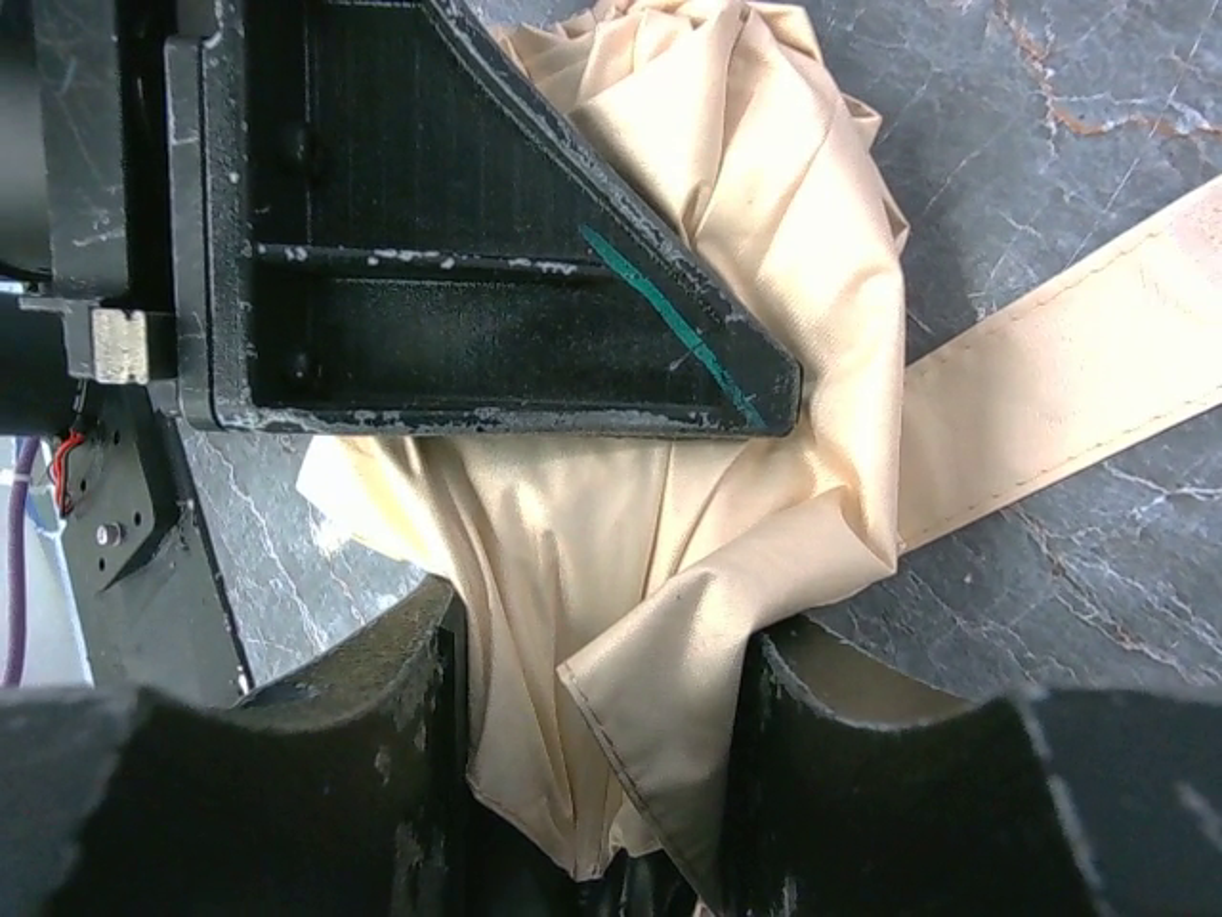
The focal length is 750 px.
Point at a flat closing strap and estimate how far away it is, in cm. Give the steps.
Location: (1070, 392)
Opposite edges: (1024, 297), (1116, 451)
Apparent span = sqrt((1116 - 1024)^2 + (451 - 297)^2) = 179 px
Physical span: about 3.0 cm
Depth = focal length * physical span / apparent span = 750 * 3.0 / 179 = 12.6 cm
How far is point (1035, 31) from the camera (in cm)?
12.9
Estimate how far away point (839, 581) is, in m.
0.109
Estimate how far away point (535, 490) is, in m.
0.115
